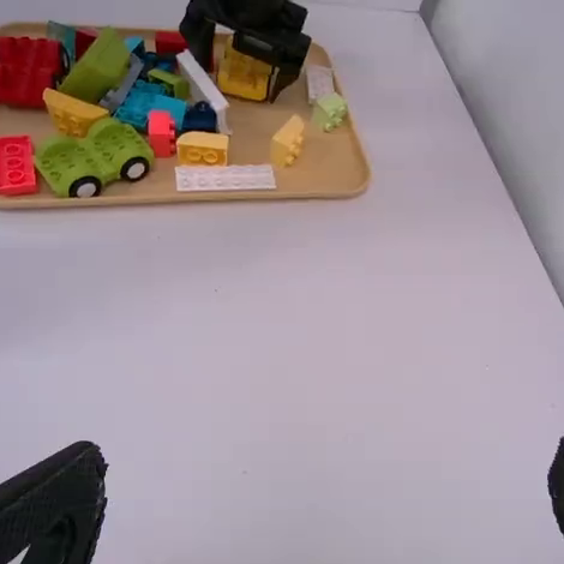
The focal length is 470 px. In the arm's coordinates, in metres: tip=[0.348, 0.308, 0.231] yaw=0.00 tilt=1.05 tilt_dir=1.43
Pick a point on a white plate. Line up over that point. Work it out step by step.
White plate: pixel (227, 179)
Going straight down, the gripper lands at: (244, 559)
Error right in the picture: about -0.046 m
Error up in the picture: about 0.326 m
Picture right, in the arm's axes = (cos(yaw), sin(yaw)) = (cos(0.00), sin(0.00)) = (1.000, 0.000)
Picture up, in the arm's axes = (-sin(yaw), cos(yaw)) = (0.000, 1.000)
Move = error right * picture right + error up * picture up = -0.046 * (1.000, 0.000) + 0.326 * (0.000, 1.000) = (-0.046, 0.326) m
Goal = tip + move = (0.348, 0.308) + (-0.046, 0.326) = (0.302, 0.634) m
Distance to move = sqrt((-0.046)^2 + 0.326^2) = 0.329 m
Lined up to begin with (within 0.02 m)? 0.329 >= 0.02, so no
